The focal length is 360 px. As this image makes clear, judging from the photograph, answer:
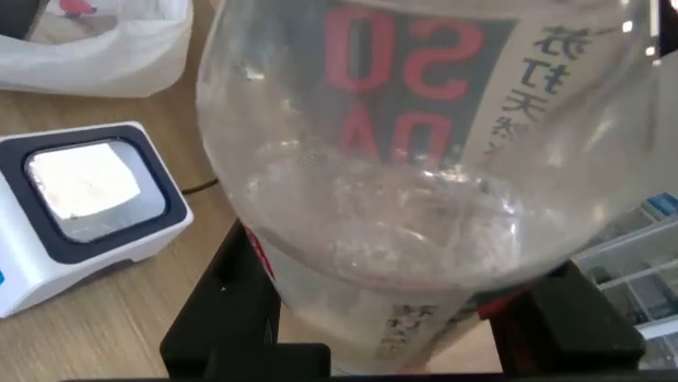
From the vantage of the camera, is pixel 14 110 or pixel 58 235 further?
pixel 14 110

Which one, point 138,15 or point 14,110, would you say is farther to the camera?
point 138,15

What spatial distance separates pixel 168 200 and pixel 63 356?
11.8 centimetres

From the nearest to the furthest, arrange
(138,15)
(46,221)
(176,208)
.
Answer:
(46,221), (176,208), (138,15)

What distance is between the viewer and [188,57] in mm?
488

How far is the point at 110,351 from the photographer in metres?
0.253

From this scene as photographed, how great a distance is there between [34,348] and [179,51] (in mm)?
261

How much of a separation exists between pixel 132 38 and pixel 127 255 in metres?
0.178

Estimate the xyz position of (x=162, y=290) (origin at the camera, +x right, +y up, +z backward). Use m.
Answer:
(-0.149, -0.084, -0.302)

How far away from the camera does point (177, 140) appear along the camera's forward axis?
1.305 ft

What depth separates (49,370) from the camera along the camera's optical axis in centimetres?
22.3

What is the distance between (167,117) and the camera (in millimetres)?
403

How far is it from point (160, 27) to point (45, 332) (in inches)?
9.78

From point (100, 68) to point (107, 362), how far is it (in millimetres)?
218

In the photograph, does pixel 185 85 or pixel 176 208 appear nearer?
pixel 176 208

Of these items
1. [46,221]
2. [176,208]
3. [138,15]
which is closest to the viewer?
[46,221]

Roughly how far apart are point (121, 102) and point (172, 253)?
16.8cm

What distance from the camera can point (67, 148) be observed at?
23.3cm

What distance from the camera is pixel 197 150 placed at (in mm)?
412

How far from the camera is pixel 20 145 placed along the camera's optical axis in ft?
0.701

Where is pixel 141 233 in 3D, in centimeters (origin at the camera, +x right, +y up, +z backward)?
(-13.3, -2.9, -24.2)

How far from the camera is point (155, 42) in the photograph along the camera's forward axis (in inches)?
12.21

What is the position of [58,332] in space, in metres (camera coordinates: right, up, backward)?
(-0.184, -0.093, -0.235)
